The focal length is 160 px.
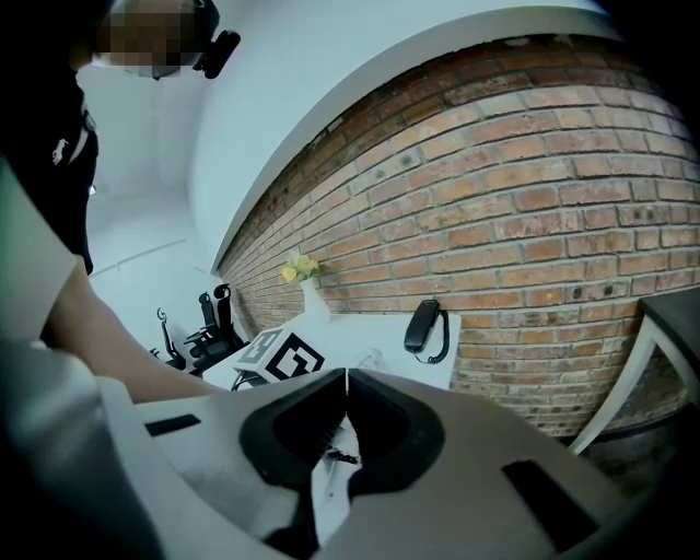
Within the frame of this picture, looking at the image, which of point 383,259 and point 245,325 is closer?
point 383,259

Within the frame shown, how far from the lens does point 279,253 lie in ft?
2.88

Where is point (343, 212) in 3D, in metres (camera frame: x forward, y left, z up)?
(0.540, 0.024, 0.241)

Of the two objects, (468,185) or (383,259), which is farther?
(383,259)

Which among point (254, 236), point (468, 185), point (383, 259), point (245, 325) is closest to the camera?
point (468, 185)

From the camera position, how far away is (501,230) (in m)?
0.29

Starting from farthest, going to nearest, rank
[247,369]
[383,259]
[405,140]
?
[383,259] > [405,140] > [247,369]

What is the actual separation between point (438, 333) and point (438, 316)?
6.5cm

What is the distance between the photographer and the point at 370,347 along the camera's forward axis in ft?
1.43

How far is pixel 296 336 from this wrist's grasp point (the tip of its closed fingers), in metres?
0.09

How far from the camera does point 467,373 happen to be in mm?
452

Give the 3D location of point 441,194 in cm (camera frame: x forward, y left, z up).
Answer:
(35.0, -22.3, 22.0)

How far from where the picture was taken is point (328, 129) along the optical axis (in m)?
0.44

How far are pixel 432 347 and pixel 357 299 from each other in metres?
0.36

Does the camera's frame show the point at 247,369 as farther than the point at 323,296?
No

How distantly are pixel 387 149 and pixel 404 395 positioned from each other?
0.53 metres

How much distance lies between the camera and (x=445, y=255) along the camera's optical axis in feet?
1.30

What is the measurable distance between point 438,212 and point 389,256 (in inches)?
7.36

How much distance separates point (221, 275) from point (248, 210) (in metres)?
1.95

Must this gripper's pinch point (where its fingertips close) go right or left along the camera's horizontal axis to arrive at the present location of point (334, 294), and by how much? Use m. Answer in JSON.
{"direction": "left", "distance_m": 0.066}

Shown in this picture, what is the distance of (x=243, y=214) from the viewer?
84.9 centimetres

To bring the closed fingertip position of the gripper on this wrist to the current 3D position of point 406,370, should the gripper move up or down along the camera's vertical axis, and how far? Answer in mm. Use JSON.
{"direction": "down", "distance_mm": 126}

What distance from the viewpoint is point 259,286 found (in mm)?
1226

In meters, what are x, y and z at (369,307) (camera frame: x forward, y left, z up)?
(0.619, -0.069, -0.095)

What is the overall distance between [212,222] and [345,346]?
155.6 centimetres

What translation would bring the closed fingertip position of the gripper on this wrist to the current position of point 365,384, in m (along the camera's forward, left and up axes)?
(-0.021, -0.015, -0.005)

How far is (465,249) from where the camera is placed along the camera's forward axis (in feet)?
1.19
